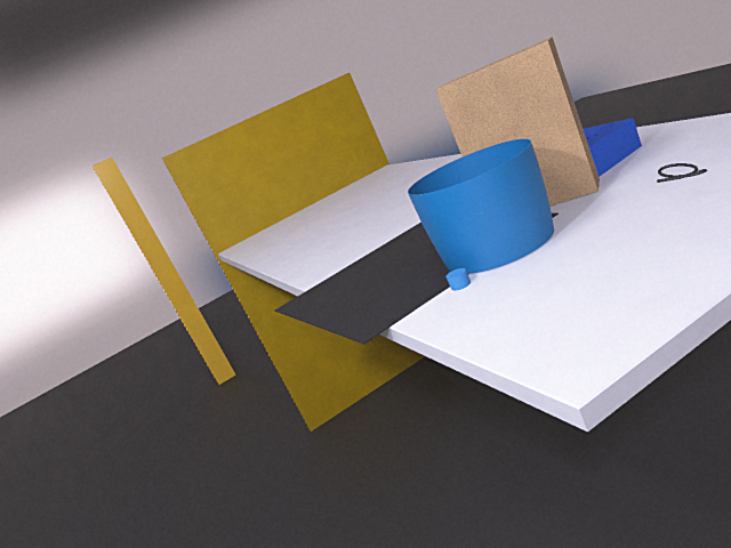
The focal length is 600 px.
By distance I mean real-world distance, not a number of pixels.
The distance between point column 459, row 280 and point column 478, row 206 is 10.8 cm.
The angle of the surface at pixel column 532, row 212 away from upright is 6°.
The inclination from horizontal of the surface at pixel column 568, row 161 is 90°.
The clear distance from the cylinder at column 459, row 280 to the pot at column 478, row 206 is 1.4 cm.
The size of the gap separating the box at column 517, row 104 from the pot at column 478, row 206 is 3.5 cm.
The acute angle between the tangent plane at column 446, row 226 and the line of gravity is 4°.
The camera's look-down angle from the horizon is 16°.
